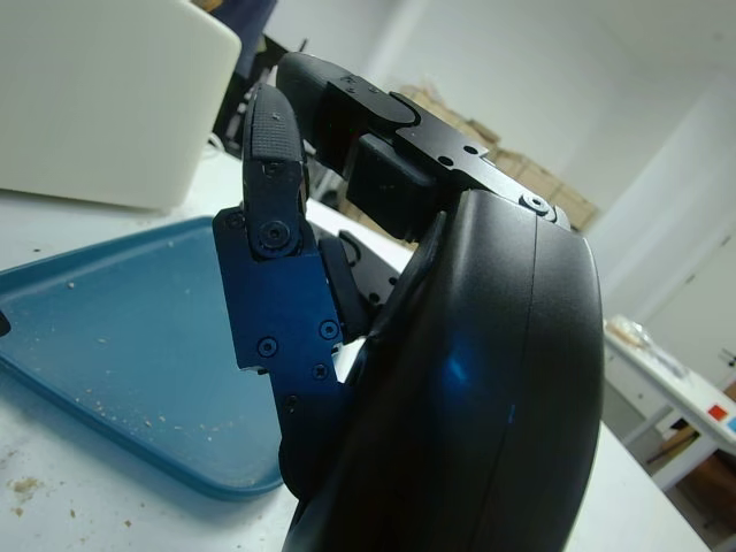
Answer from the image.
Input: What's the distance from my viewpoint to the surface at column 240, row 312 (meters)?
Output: Approx. 0.073 meters
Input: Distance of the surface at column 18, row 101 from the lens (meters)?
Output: Approx. 0.187 meters
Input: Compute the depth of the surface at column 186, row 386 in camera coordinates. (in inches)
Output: Approx. 6.7 inches
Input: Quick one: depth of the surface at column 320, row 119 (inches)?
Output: Approx. 4.2 inches
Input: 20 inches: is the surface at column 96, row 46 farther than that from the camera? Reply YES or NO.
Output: NO
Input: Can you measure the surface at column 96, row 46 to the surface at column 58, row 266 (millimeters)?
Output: Approx. 131 millimeters
